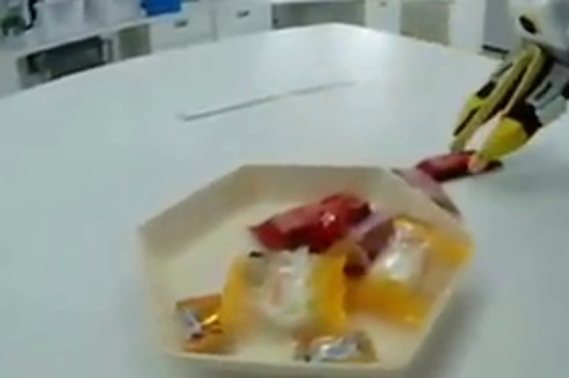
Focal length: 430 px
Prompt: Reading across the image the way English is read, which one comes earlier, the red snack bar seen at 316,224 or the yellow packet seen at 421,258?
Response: the red snack bar

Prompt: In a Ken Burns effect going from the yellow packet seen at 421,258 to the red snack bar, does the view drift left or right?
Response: left

